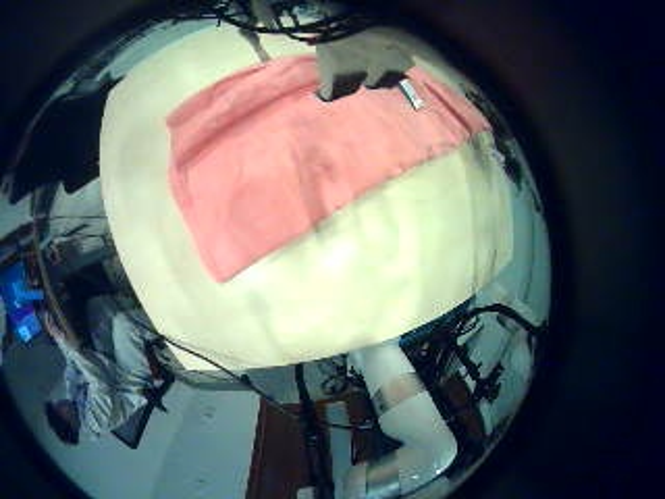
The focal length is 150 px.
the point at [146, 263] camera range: 21.3cm
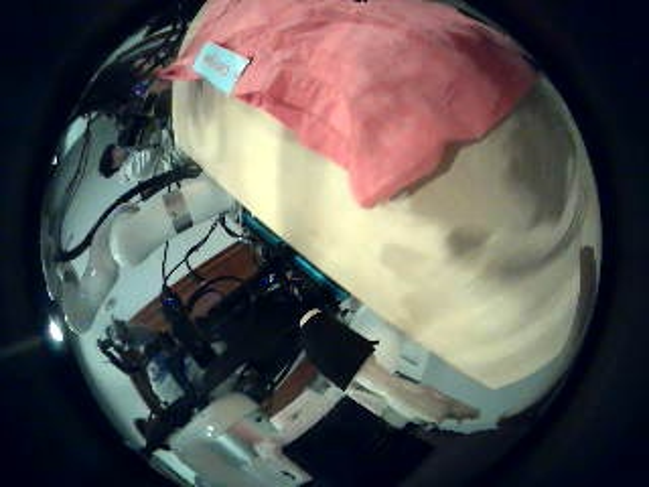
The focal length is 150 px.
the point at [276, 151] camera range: 15.0cm
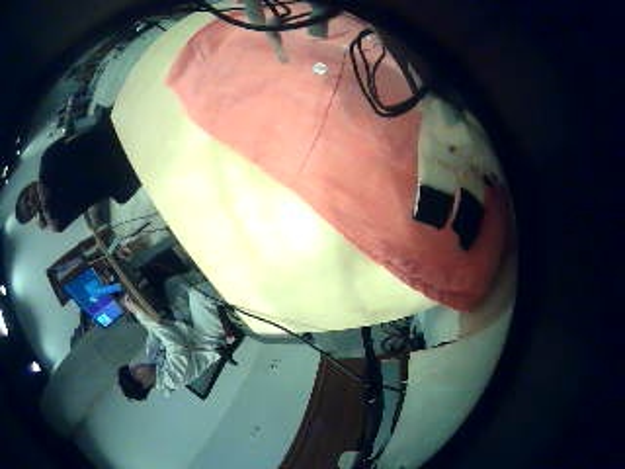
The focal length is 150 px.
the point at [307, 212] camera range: 15.6cm
